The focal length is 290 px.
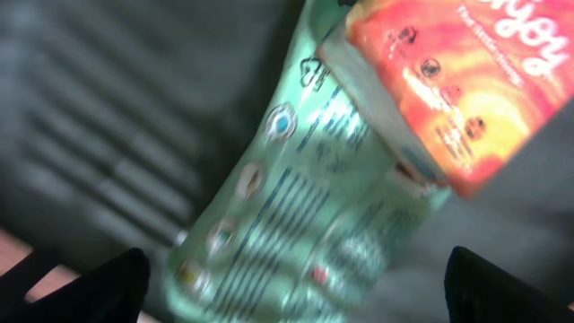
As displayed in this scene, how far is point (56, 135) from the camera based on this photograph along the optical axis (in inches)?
4.52

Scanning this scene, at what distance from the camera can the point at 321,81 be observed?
0.081 metres

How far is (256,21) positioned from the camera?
100 mm

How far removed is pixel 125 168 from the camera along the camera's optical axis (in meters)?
0.119

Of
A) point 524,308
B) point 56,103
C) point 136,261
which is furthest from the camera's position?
point 56,103

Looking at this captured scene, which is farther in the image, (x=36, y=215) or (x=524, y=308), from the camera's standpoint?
(x=36, y=215)

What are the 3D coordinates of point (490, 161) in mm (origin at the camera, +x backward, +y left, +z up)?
(-68, -48, 0)

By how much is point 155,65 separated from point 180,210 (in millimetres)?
59

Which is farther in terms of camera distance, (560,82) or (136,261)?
(136,261)

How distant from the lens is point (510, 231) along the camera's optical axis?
120mm

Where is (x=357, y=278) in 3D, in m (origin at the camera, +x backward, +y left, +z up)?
(-0.107, -0.026, -0.043)

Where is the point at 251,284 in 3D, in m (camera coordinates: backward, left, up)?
(-0.100, 0.013, -0.042)

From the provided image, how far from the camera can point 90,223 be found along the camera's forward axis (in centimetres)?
12.5

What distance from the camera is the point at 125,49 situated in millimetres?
104

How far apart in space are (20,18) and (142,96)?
0.045 m

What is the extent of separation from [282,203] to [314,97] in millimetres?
35

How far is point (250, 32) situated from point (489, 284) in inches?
4.07

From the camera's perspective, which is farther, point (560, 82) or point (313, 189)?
point (313, 189)

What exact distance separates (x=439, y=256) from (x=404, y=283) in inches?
0.79

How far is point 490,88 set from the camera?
6.5 cm

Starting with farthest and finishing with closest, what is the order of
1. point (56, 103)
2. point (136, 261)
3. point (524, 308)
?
point (56, 103) > point (136, 261) > point (524, 308)

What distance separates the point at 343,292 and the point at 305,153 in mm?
57

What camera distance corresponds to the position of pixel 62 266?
116mm
